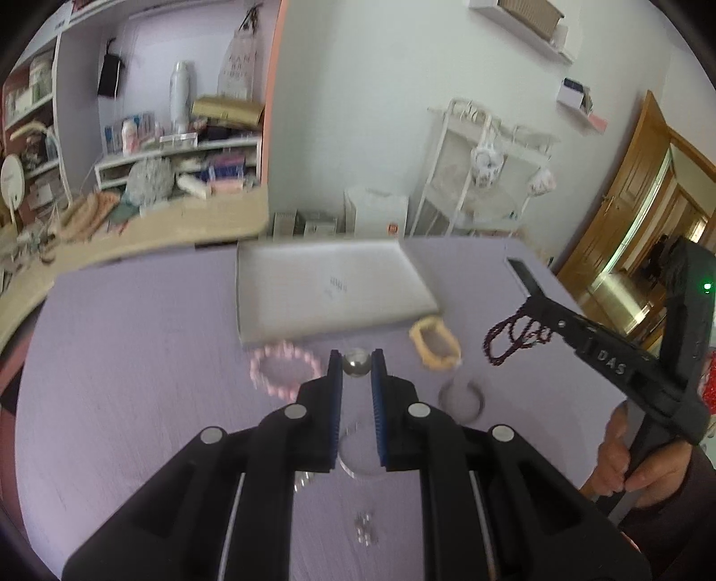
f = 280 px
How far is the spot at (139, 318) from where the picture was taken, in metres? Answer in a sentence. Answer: The spot at (139, 318) lies at roughly 0.306 m from the camera.
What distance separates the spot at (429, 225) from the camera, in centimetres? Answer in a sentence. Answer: The spot at (429, 225) appears at a camera distance of 108.4 cm.
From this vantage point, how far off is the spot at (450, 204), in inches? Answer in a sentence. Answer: Relative to the camera, the spot at (450, 204) sits at a depth of 34.1 in.
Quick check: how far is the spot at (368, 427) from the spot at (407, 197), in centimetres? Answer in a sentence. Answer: The actual distance between the spot at (368, 427) and the spot at (407, 197) is close to 93.4 cm.
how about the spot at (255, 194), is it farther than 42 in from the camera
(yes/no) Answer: no
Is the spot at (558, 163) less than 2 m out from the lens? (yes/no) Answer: yes
